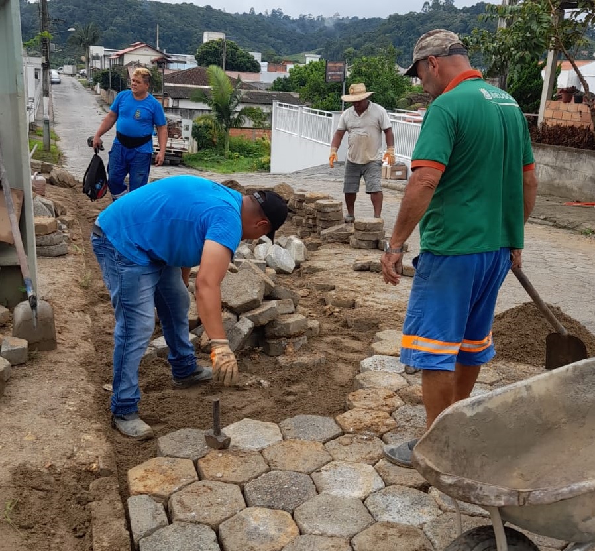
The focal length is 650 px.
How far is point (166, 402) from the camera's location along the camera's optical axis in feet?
13.1

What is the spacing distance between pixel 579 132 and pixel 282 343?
9190 millimetres

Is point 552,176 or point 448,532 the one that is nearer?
point 448,532

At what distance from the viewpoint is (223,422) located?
3715mm

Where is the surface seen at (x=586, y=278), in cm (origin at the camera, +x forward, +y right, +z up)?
(697, 308, -3)

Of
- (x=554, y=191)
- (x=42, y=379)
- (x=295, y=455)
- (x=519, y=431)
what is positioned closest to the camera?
(x=519, y=431)

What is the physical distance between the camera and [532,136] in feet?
41.5

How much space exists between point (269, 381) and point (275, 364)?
28 cm

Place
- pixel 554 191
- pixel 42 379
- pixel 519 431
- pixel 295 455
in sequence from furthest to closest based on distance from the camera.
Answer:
pixel 554 191
pixel 42 379
pixel 295 455
pixel 519 431

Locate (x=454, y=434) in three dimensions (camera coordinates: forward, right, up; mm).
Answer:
(2371, 571, -577)

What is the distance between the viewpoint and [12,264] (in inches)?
194

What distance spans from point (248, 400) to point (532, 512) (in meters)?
2.26

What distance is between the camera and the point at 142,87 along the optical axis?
298 inches

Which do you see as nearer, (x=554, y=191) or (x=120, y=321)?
(x=120, y=321)

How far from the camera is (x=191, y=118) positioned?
4956 centimetres

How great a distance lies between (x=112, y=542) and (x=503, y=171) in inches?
89.1

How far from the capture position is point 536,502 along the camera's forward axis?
193 centimetres

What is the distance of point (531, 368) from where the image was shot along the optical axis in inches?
175

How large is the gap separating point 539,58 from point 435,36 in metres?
10.3

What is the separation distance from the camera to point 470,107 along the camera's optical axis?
2.78 m

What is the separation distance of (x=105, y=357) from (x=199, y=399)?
1037mm

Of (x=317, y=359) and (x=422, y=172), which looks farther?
(x=317, y=359)

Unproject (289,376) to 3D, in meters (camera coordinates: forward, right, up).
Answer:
(4.35, -0.05, -0.67)
